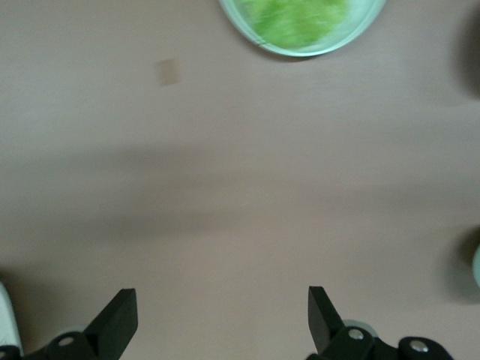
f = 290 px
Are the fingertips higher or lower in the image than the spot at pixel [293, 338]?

Higher.

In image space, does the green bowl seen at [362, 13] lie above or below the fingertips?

Above.

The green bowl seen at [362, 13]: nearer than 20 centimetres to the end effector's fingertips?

No.

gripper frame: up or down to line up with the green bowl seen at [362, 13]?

Up.

